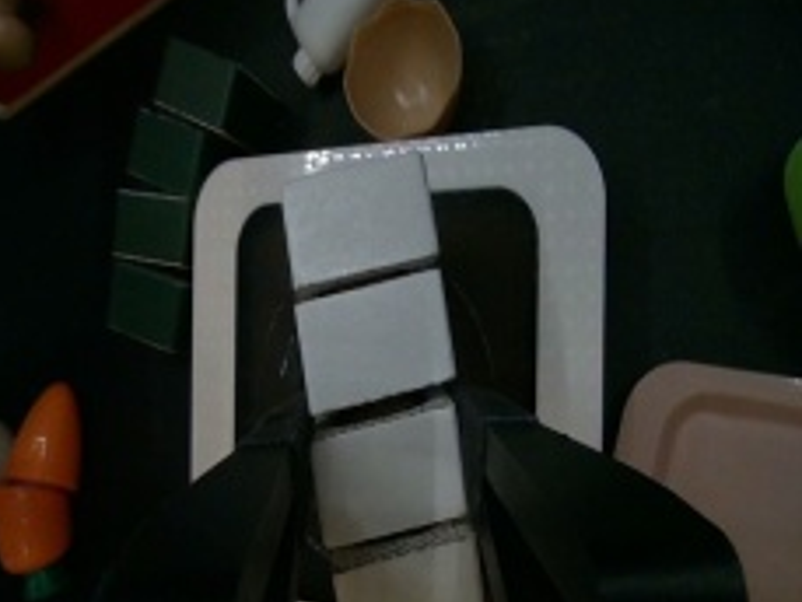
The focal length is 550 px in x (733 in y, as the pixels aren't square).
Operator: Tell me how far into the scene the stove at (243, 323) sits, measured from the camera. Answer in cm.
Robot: 23.1 cm.
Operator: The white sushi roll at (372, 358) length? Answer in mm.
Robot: 34 mm.
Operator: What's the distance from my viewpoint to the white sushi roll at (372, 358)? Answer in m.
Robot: 0.131 m.
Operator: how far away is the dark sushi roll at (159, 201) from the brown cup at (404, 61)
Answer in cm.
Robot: 11.6 cm.
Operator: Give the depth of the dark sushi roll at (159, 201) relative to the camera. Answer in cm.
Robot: 24.5 cm.
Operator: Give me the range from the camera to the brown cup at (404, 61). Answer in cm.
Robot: 21.9 cm.
